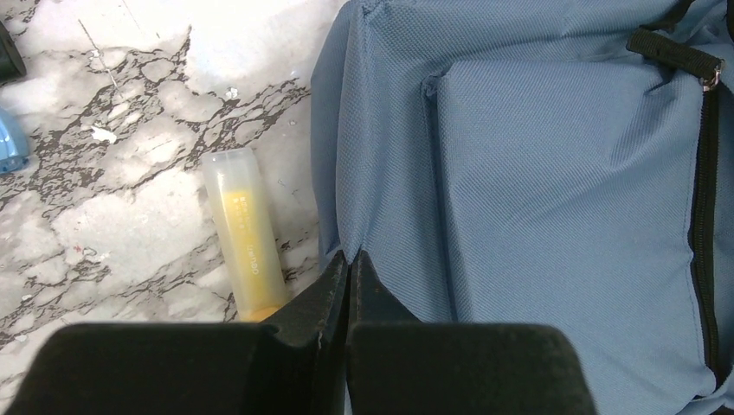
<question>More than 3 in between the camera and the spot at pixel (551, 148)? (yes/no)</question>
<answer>Yes</answer>
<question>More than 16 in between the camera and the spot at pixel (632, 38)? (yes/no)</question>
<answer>No</answer>
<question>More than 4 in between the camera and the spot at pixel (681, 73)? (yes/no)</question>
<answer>Yes</answer>
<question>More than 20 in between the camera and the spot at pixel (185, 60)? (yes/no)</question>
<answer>No</answer>
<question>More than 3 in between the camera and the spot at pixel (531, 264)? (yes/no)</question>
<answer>Yes</answer>
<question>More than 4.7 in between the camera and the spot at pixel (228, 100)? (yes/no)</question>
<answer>Yes</answer>
